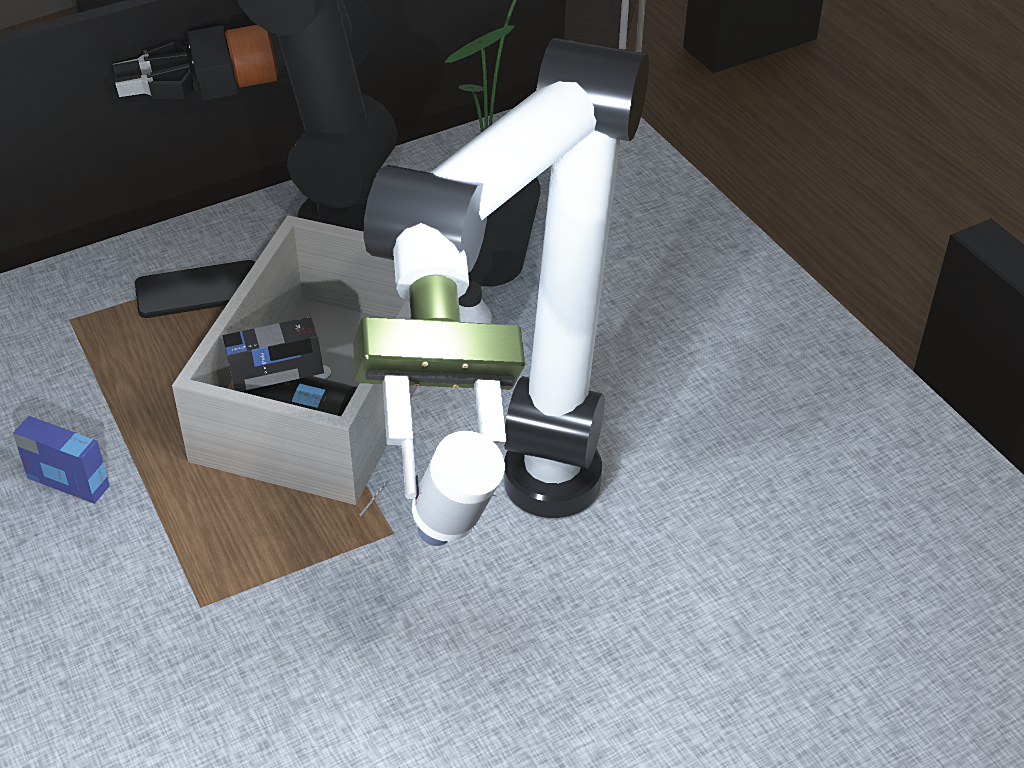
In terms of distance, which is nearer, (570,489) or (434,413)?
(570,489)

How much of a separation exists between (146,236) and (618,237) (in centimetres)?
60.9

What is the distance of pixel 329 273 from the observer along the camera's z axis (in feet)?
6.04

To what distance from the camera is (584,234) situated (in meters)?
1.47

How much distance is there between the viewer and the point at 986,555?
5.299 ft

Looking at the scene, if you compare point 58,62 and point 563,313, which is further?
point 58,62

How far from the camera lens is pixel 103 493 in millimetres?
1664

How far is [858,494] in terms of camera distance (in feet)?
5.49

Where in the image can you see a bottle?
[457, 487]

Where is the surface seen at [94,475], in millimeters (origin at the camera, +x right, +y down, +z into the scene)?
(-446, 98, 1636)

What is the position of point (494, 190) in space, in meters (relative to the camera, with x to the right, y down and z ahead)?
(-0.015, -0.170, 1.347)

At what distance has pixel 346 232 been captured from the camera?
1.79 m

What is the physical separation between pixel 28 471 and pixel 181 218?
18.34 inches

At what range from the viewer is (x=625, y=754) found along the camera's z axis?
1.44 meters

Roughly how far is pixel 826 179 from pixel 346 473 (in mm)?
2066

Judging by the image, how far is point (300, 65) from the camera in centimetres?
176.8

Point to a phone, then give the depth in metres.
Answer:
(189, 288), 1.890 metres

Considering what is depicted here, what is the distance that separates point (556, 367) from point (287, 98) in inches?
30.83

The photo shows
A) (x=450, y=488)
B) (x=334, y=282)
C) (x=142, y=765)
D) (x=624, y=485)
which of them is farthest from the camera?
(x=334, y=282)
